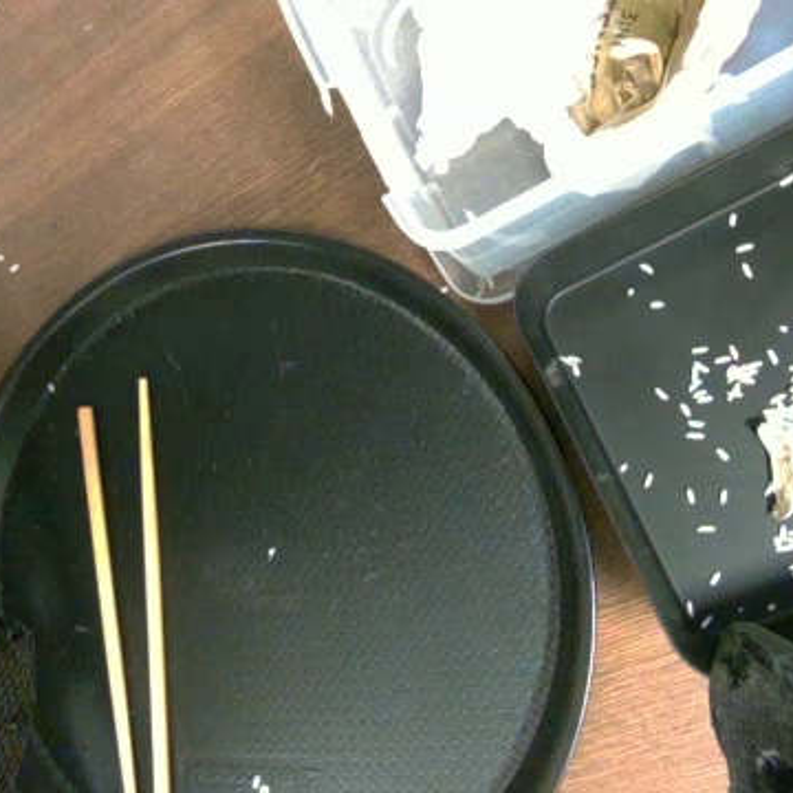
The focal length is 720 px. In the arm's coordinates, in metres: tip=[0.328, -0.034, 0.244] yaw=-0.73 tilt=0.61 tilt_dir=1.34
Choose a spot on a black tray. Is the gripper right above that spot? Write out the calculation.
Black tray: pixel (382, 587)
Spot straight below the gripper: (540, 520)
Gap right in the picture ≈ -0.078 m
Gap up in the picture ≈ -0.035 m
Picture right, in the arm's axes = (cos(yaw), sin(yaw)) = (cos(-0.73), sin(-0.73)) = (0.745, -0.667)
Picture up, in the arm's axes = (-sin(yaw), cos(yaw)) = (0.667, 0.745)
Move = gap right × picture right + gap up × picture up = -0.078 × (0.745, -0.667) + (-0.035) × (0.667, 0.745) = (-0.081, 0.026) m
Goal = tip + move = (0.328, -0.034) + (-0.081, 0.026) = (0.247, -0.008) m
Length of the move = √((-0.081)² + 0.026²) = 0.085 m
Lined up (within 0.02 m)? 0.085 ≥ 0.02, so no
